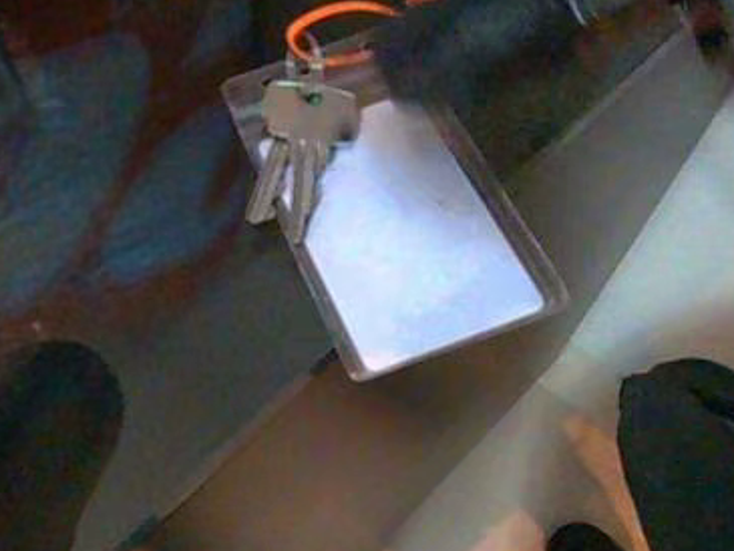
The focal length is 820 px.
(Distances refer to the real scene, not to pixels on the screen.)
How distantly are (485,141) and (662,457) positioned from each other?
0.16 m

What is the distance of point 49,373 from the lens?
83 mm

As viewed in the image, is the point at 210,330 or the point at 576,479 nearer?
the point at 210,330

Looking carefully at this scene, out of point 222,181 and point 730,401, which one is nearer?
point 730,401

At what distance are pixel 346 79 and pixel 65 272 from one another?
0.10 meters

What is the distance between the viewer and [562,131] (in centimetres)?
25.0

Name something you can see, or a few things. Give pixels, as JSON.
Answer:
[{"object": "clear rectangular card tag", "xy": [425, 242]}, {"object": "orange ring", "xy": [344, 29]}]

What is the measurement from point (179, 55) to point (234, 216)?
0.224 ft

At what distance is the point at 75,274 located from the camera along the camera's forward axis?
0.24 m

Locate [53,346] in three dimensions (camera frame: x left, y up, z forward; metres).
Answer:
(0.035, -0.008, 0.089)

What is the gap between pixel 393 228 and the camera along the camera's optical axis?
0.757 feet

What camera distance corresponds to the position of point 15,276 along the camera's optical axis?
235 mm

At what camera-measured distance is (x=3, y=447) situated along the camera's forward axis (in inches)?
2.75

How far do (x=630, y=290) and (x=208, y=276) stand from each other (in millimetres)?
601

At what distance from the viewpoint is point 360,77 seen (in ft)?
0.80

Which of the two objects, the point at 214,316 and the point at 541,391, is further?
the point at 541,391

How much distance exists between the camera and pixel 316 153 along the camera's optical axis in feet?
0.76

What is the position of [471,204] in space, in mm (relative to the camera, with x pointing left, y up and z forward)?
(-29, 20, 235)
